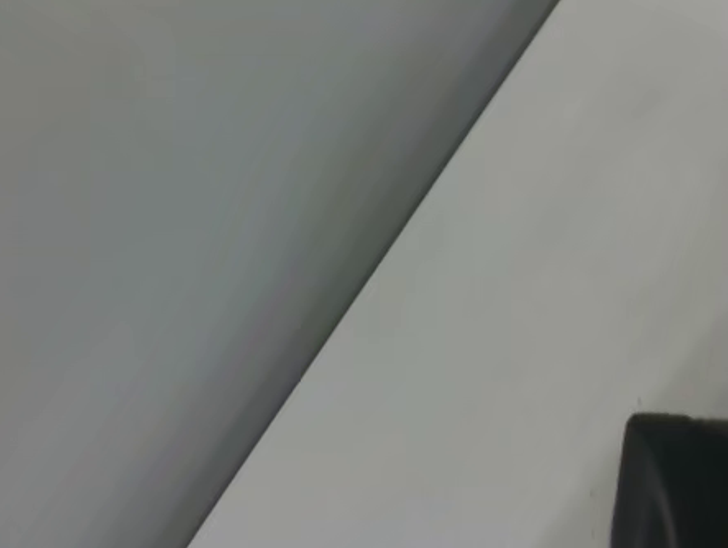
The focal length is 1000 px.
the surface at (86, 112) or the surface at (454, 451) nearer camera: The surface at (86, 112)
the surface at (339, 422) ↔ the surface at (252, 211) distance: 15 centimetres
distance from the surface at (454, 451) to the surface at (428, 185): 22 centimetres
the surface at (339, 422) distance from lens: 67 centimetres
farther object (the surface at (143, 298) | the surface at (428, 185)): The surface at (428, 185)
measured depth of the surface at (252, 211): 66 centimetres
